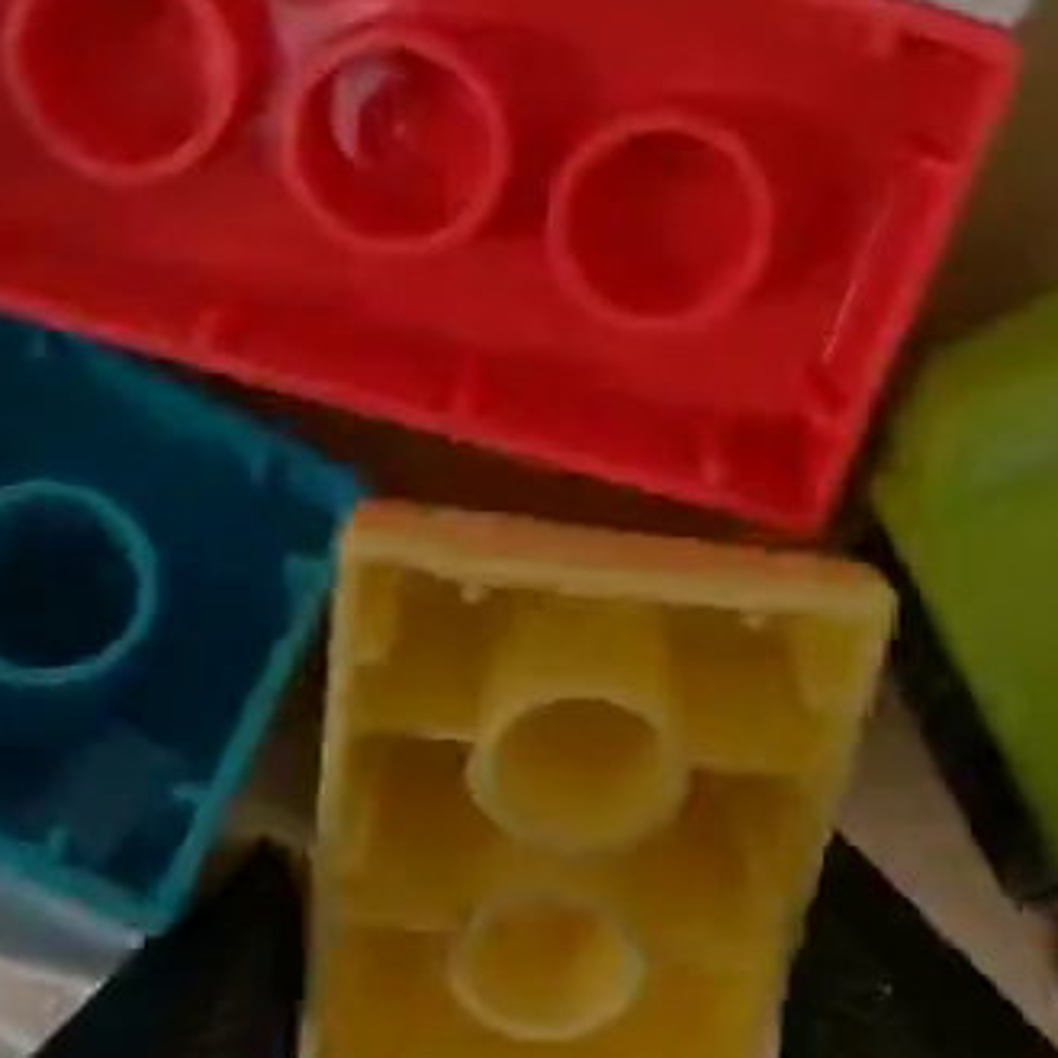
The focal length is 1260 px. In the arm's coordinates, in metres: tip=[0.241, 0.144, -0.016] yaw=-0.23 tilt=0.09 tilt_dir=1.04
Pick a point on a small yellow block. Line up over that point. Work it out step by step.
Small yellow block: pixel (554, 792)
Spot straight below the gripper: (542, 902)
Error right in the image ≈ 0.001 m
Error up in the image ≈ 0.016 m
Image right, in the arm's axes = (cos(yaw), sin(yaw)) = (cos(-0.23), sin(-0.23)) = (0.974, -0.228)
Image up, in the arm's axes = (-sin(yaw), cos(yaw)) = (0.228, 0.974)
Move = error right × image right + error up × image up = 0.001 × (0.974, -0.228) + 0.016 × (0.228, 0.974) = (0.005, 0.015) m
New position = tip + move = (0.241, 0.144) + (0.005, 0.015) = (0.246, 0.159) m
Distance to move = √(0.005² + 0.015²) = 0.016 m
Lined up before moving (within 0.02 m)? 0.016 < 0.02, so yes
